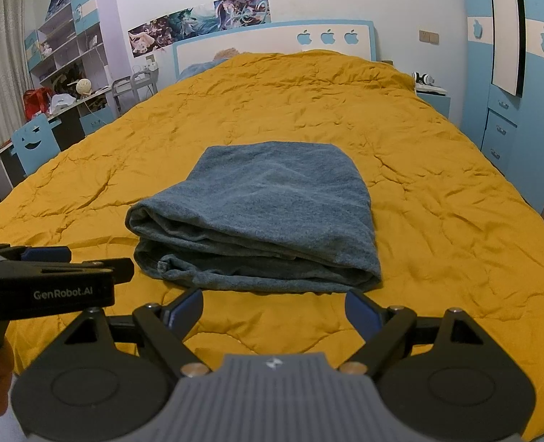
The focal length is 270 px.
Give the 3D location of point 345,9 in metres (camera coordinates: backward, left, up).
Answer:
(-1.441, -0.512, 1.516)

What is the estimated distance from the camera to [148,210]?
24.3 cm

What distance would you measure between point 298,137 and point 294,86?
720mm

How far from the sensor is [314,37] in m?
1.581

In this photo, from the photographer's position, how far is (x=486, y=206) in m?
0.313

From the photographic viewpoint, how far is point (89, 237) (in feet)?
1.321

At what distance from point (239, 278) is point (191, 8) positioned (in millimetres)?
2302

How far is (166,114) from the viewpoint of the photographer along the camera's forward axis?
110.2 cm

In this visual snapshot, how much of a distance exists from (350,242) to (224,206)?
12.6 cm

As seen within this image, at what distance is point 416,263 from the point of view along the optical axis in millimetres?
226

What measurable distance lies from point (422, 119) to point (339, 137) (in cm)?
32.9

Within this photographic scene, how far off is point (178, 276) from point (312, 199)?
149mm

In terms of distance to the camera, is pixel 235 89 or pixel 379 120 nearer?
pixel 379 120

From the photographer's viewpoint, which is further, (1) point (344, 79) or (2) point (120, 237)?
(1) point (344, 79)

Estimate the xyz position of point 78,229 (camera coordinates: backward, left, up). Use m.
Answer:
(-0.434, 0.381, -0.015)

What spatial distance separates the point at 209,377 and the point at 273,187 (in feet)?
0.826

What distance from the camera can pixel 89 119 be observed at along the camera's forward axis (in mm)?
1876

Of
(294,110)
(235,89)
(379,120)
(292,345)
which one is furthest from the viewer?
(235,89)

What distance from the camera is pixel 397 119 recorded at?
0.700 meters

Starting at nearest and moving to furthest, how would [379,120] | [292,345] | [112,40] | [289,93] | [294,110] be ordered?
[292,345]
[379,120]
[294,110]
[289,93]
[112,40]

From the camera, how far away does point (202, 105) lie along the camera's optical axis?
114.9cm

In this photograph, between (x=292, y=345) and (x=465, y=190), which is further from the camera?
(x=465, y=190)

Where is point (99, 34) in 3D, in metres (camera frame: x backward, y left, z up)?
(-1.568, 1.517, 1.646)
